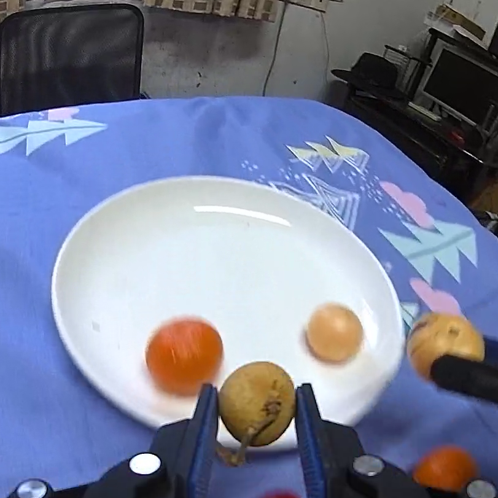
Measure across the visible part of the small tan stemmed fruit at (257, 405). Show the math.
True span ≈ 2.7 cm
Edge pixels: (250, 363), (264, 446)
Span in the image = sqrt((264 - 250)^2 + (446 - 363)^2) = 84 px
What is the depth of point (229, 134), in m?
0.489
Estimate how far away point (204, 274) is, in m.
0.299
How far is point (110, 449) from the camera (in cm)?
19.0
